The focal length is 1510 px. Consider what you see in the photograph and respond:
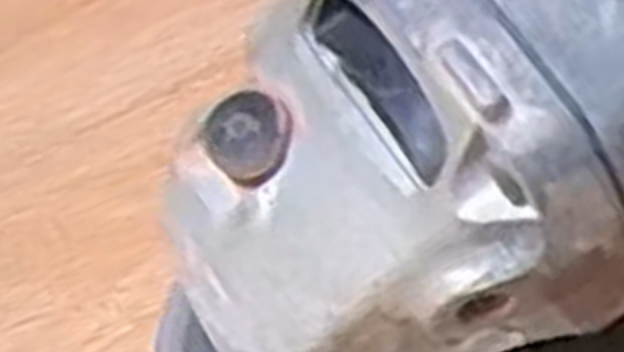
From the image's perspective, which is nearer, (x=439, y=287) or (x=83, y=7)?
(x=439, y=287)

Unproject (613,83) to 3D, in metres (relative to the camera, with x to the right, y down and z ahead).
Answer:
(0.043, -0.013, 0.216)

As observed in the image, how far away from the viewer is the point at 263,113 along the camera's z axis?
24.7 centimetres

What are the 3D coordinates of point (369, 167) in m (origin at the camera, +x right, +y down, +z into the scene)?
(0.009, -0.001, 0.235)

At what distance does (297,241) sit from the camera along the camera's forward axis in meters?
0.240

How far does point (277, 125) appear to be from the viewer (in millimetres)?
245

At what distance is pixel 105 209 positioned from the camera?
1.127ft

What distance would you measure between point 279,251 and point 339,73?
3.0 centimetres

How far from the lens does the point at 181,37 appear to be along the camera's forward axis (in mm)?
375

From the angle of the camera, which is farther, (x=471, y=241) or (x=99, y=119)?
(x=99, y=119)

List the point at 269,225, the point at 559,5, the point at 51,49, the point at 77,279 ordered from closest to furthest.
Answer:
the point at 559,5 → the point at 269,225 → the point at 77,279 → the point at 51,49

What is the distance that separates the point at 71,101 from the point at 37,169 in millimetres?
22

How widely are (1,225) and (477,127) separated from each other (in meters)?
0.158

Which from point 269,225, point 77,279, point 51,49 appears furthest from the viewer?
point 51,49

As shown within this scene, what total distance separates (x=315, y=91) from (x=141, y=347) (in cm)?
9.6

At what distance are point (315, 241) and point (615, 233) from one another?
1.81 inches

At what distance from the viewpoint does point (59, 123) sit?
361 mm

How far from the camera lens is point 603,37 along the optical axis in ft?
0.711

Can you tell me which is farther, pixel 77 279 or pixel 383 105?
pixel 77 279

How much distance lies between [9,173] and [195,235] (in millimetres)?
111

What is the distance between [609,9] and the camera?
0.715 feet

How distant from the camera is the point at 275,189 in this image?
0.800 feet

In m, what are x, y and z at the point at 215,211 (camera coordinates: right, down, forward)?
(-0.016, 0.006, 0.250)
